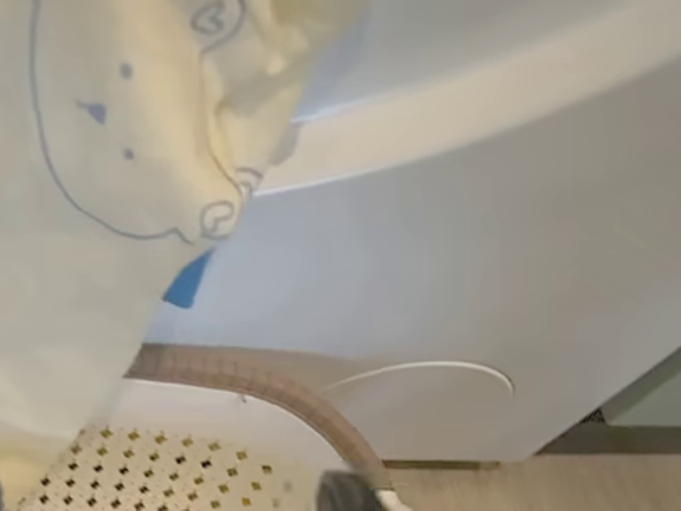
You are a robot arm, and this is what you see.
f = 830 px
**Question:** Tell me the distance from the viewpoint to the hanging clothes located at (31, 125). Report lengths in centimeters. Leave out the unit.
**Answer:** 19.9

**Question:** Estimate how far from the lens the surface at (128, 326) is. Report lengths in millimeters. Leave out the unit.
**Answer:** 254

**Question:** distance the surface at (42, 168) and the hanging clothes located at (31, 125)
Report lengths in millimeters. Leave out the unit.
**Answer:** 13

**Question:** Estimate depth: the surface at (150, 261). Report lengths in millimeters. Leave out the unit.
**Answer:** 226

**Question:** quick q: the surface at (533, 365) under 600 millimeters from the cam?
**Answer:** yep

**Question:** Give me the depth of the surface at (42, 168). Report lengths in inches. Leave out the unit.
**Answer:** 8.2

